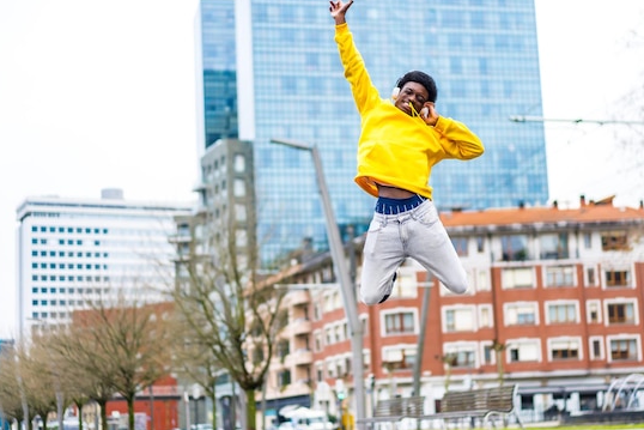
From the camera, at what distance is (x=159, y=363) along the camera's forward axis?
194 ft

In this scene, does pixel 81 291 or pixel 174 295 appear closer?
pixel 174 295

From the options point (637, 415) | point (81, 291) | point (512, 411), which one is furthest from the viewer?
point (81, 291)

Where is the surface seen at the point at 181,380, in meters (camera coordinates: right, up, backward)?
(-9.43, -11.07, -78.33)

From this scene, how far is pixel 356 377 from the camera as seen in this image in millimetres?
28018

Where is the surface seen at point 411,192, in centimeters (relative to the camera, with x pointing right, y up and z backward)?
(63, 16, -831)

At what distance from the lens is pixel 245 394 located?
154ft

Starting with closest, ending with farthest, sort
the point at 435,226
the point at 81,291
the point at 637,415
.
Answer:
the point at 435,226 < the point at 637,415 < the point at 81,291

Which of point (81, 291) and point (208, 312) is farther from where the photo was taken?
point (81, 291)

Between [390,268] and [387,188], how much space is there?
59 centimetres

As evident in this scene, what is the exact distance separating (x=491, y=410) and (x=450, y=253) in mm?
13325

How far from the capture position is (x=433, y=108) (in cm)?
828

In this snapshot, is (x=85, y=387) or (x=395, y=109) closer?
(x=395, y=109)

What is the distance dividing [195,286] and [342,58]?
3891 cm

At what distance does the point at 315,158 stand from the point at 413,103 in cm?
2151

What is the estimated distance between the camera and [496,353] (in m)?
79.1

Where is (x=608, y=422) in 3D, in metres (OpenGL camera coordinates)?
(7.02, -5.07, -28.61)

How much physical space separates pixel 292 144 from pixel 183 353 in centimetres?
2840

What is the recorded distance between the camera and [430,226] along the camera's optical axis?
8.29 meters

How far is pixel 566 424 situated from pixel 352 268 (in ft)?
26.9

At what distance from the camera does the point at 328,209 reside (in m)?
29.7

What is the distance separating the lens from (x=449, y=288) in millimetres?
8521

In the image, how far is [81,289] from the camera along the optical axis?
70.7m
